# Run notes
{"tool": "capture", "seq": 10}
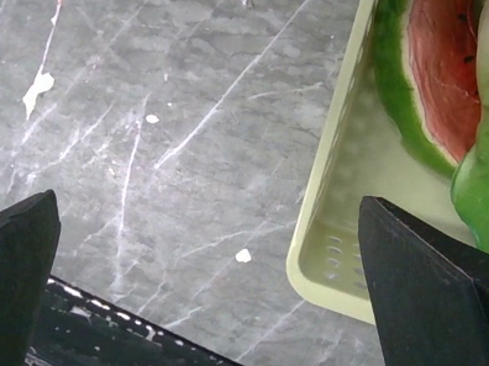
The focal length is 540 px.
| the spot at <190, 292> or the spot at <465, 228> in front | The spot at <465, 228>. |
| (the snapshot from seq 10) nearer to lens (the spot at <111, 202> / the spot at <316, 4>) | The spot at <316, 4>. |
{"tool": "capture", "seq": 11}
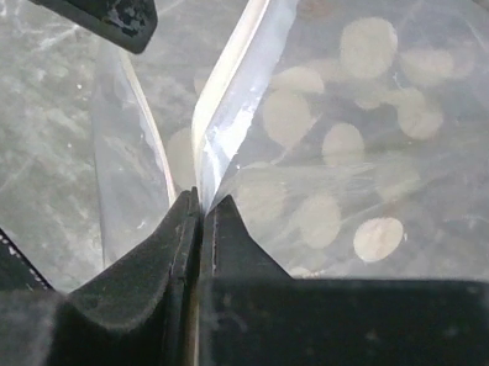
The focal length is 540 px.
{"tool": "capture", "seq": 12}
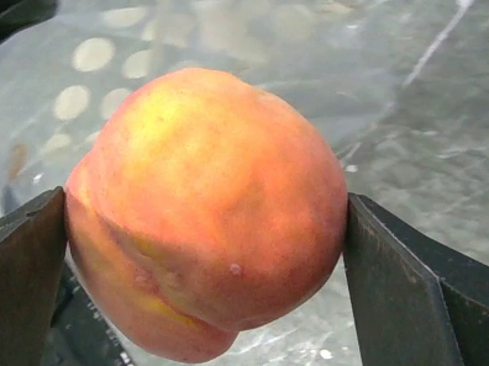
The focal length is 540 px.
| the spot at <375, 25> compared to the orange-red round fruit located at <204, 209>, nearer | The orange-red round fruit located at <204, 209>. |
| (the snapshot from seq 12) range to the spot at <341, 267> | 41.8 cm. |
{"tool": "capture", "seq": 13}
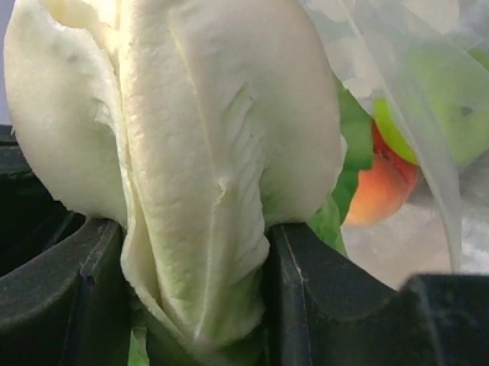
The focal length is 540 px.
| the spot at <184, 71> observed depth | 9.3 cm. |
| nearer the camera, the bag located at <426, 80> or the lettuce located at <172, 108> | The lettuce. |
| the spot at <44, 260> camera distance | 9.5 cm. |
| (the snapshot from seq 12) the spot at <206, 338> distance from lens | 13.2 cm. |
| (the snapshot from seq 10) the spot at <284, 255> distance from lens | 34.9 cm. |
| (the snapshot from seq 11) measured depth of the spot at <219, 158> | 12.6 cm. |
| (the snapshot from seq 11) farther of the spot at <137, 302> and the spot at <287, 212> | The spot at <287, 212>. |
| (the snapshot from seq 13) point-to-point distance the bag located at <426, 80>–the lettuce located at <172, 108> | 27.5 cm. |
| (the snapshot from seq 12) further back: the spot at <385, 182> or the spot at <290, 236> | The spot at <385, 182>. |
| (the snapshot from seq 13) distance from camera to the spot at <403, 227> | 42.9 cm. |
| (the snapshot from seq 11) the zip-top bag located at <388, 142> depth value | 34.6 cm. |
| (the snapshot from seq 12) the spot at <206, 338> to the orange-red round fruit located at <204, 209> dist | 3.4 cm. |
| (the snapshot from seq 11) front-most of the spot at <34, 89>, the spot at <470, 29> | The spot at <470, 29>. |
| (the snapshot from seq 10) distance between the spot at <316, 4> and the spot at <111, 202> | 18.5 cm. |
